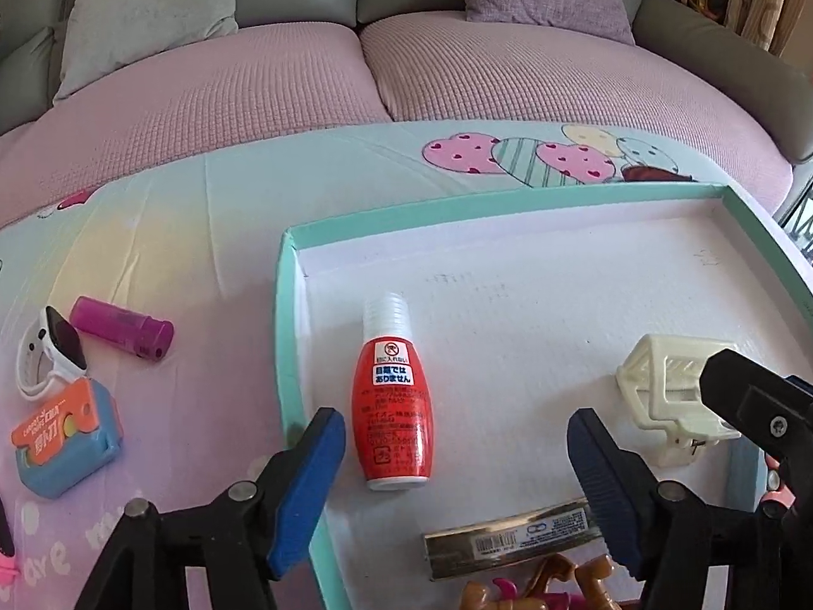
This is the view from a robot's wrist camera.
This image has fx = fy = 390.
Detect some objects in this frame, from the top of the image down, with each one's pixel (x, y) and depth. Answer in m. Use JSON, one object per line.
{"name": "cream plastic part", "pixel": [658, 382], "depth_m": 0.131}
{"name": "red plastic bottle", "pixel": [392, 421], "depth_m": 0.123}

